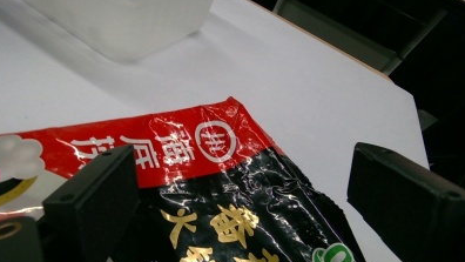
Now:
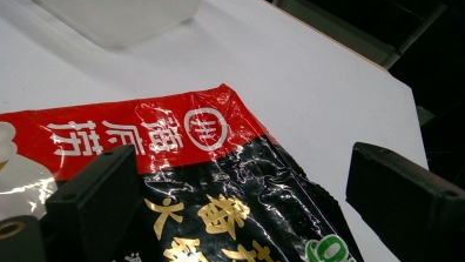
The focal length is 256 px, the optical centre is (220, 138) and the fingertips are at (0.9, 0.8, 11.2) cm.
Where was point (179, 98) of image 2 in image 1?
[189, 111]
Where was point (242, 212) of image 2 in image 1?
[251, 221]
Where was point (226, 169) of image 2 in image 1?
[235, 180]
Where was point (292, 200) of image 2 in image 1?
[299, 209]
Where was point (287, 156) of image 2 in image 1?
[293, 167]
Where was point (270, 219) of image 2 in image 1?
[279, 228]
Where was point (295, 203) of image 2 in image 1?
[302, 213]
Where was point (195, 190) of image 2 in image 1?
[207, 201]
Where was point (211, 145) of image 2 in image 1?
[221, 156]
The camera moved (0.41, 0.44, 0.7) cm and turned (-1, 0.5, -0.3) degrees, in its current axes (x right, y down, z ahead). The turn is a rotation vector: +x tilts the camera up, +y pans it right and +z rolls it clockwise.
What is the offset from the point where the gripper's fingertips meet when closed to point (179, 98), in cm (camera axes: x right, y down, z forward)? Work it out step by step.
Same point in image 1: (189, 111)
Lens distortion: small
Without the rotation = (189, 111) rotated by (1, -0.5, 0.3) degrees = (187, 106)
Parallax in x = 187 - 179 = 8 px, too small to triangulate
Estimated depth: about 14.8 cm
Right of the camera = (x - centre x) * depth / focal length = (179 - 220) * 14.8 / 256 = -2.4 cm
Down from the camera = (y - centre y) * depth / focal length = (98 - 138) * 14.8 / 256 = -2.3 cm
From the fingertips = (right, down, depth) - fingertips = (-2.4, -2.3, 14.8) - (0.9, 0.8, 11.2) = (-3.3, -3.1, 3.6) cm
Would closing now pinch that exact spot? no
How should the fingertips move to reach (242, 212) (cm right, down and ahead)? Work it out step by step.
Same point in image 1: (251, 221)
Lens distortion: small
Without the rotation = (251, 221) rotated by (1, -0.5, 0.3) degrees = (248, 216)
Parallax in x = 248 - 242 = 6 px, too small to triangulate
Estimated depth: about 12.3 cm
Right of the camera = (x - centre x) * depth / focal length = (242 - 220) * 12.3 / 256 = 1.1 cm
Down from the camera = (y - centre y) * depth / focal length = (212 - 138) * 12.3 / 256 = 3.6 cm
From the fingertips = (right, down, depth) - fingertips = (1.1, 3.6, 12.3) - (0.9, 0.8, 11.2) = (0.2, 2.8, 1.1) cm
Would closing now pinch that exact spot? no
